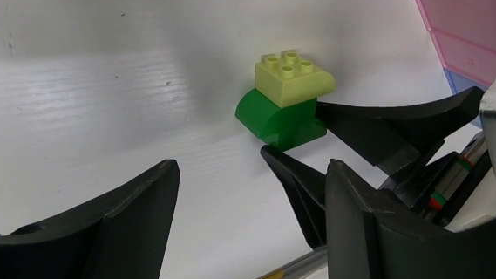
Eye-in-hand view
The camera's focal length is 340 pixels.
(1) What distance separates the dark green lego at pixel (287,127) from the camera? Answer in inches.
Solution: It's roughly 9.3 in from the lens.
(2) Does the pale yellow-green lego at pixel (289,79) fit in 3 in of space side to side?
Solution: Yes.
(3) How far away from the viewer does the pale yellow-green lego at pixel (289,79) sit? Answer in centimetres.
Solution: Looks like 21.7 cm.
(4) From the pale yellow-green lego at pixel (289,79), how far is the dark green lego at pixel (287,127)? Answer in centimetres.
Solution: Straight line: 3.5 cm.
